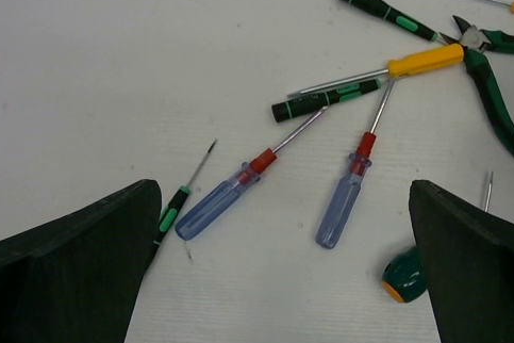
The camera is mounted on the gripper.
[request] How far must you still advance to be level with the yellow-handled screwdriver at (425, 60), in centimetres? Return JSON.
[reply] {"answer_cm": 20.3}
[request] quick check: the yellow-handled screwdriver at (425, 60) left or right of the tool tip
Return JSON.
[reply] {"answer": "right"}
